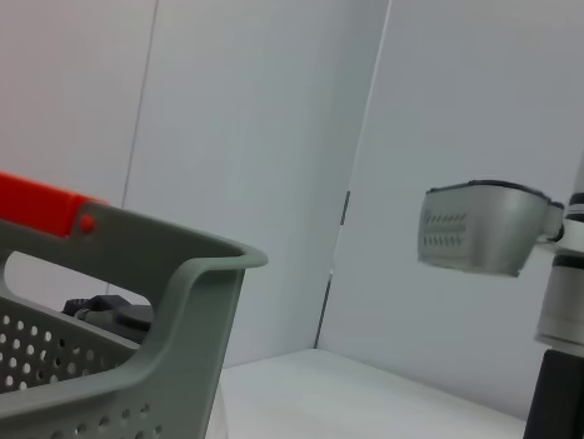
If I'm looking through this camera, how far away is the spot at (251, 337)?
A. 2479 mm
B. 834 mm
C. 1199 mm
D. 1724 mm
B
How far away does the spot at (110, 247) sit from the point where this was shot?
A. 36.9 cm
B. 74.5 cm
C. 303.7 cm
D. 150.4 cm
A
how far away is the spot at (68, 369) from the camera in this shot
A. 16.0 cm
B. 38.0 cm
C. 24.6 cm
B
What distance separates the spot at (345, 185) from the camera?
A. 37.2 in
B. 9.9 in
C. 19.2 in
A
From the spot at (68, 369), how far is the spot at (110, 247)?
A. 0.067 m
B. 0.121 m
A
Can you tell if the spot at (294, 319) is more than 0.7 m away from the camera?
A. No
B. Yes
B
